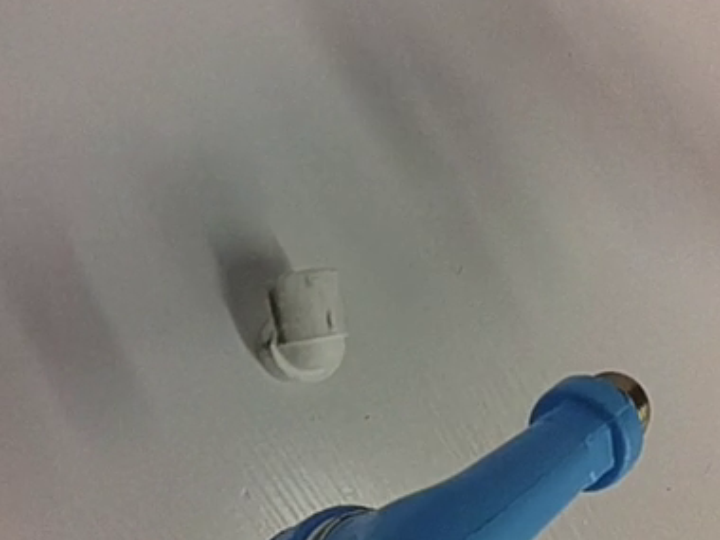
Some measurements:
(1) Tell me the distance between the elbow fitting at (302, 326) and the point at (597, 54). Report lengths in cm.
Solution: 32.8 centimeters
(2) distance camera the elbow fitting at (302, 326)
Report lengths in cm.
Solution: 27.9 centimeters
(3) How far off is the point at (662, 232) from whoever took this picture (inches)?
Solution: 17.2 inches
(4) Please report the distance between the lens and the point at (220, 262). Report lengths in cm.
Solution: 32.6 centimeters
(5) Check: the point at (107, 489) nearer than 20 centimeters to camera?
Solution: no
